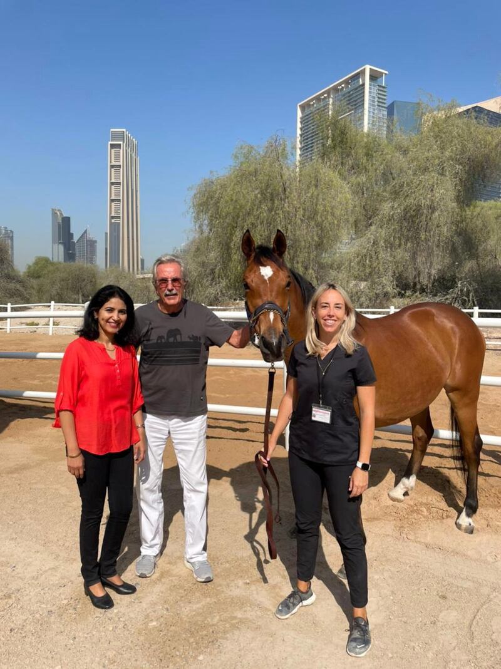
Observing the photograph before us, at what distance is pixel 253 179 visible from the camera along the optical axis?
1683 centimetres

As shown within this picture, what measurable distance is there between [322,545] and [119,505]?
53.1 inches

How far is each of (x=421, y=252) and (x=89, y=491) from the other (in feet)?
55.5

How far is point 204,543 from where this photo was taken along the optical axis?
2.53 m

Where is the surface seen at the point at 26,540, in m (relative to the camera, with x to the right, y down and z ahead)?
(-1.43, 1.31, 2.77)

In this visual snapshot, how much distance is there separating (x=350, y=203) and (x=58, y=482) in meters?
16.0

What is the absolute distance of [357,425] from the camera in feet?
6.72

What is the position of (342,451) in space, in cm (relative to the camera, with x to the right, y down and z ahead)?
(42, 53, 198)

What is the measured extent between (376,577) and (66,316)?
4018 millimetres

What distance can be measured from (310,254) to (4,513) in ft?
49.5

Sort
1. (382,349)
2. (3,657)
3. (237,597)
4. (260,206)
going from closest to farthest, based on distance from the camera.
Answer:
(3,657) → (237,597) → (382,349) → (260,206)

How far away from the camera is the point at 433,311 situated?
11.6 ft

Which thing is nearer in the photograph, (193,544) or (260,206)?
(193,544)

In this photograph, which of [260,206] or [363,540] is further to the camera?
[260,206]

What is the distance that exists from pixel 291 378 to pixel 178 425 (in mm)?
751

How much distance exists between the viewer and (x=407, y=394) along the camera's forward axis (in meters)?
2.97

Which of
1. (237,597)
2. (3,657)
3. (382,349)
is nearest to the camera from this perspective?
(3,657)

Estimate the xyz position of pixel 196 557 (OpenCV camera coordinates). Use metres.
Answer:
(-0.31, 1.28, 2.50)

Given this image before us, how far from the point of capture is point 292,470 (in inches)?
83.8

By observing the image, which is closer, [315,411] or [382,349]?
[315,411]

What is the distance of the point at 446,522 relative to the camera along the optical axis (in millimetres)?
3082

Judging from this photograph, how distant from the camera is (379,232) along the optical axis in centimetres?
1655

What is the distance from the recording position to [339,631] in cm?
202
